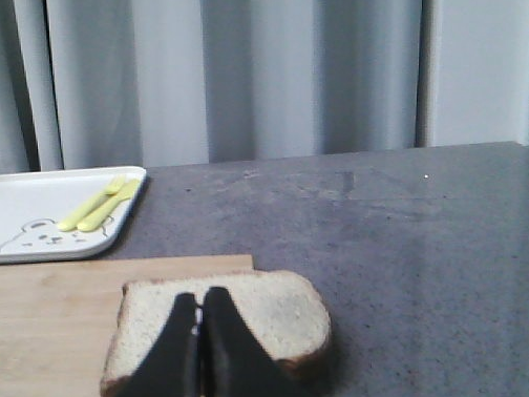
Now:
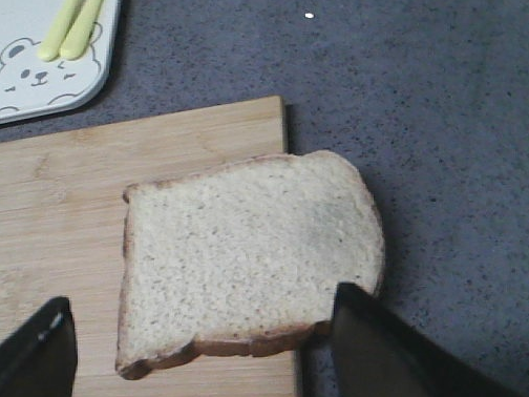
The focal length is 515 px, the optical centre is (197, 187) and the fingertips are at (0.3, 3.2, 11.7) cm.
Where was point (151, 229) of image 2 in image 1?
[145, 304]
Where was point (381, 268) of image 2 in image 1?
[328, 333]
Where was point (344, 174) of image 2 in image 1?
[300, 284]
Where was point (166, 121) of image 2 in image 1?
[160, 261]
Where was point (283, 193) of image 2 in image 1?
[254, 291]
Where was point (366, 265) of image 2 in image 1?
[317, 330]
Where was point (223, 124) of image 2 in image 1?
[205, 264]
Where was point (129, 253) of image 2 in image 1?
[124, 316]
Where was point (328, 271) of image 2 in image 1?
[288, 333]
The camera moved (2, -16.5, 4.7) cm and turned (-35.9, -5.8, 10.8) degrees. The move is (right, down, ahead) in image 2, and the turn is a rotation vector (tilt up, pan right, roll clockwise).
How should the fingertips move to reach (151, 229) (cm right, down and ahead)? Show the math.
In image 1: (145, 304)
Lens distortion: small
With the camera's turn undone = (145, 304) rotated by (35.9, 5.8, -10.8) degrees = (189, -27)
Shift in y = -27 − 229 = -256 px
Pixels from centre = -27 − 187 = -214 px
Depth = (focal length × move down − pixels from centre × move ahead) ÷ shift = (515 × (-16.5) − (-214) × 4.7) ÷ (-256) = (-8497.5 − (-1005.8)) ÷ (-256) = -7491.7 ÷ (-256) = 29.3 cm
Right of the camera = (x − centre x) × depth ÷ focal length = (151 − 197) × 29.3 ÷ 515 = -2.6 cm
Down from the camera = (y − centre y) × depth ÷ focal length = (229 − 187) × 29.3 ÷ 515 = 2.4 cm
Offset = (right, down, depth) − fingertips = (-2.6, 2.4, 29.3) − (0.3, 3.2, 11.7) = (-2.9, -0.8, 17.6) cm
Would the fingertips close on that exact spot? no
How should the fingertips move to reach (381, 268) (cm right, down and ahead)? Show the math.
In image 1: (328, 333)
Lens distortion: small
With the camera's turn undone = (328, 333) rotated by (35.9, 5.8, -10.8) degrees = (388, -36)
Shift in y = -36 − 268 = -304 px
Pixels from centre = -36 − 187 = -223 px
Depth = (focal length × move down − pixels from centre × move ahead) ÷ shift = (515 × (-16.5) − (-223) × 4.7) ÷ (-304) = (-8497.5 − (-1048.1)) ÷ (-304) = -7449.4 ÷ (-304) = 24.5 cm
Right of the camera = (x − centre x) × depth ÷ focal length = (381 − 197) × 24.5 ÷ 515 = 8.8 cm
Down from the camera = (y − centre y) × depth ÷ focal length = (268 − 187) × 24.5 ÷ 515 = 3.9 cm
Offset = (right, down, depth) − fingertips = (8.8, 3.9, 24.5) − (0.3, 3.2, 11.7) = (8.5, 0.7, 12.8) cm
Would the fingertips close on that exact spot? no
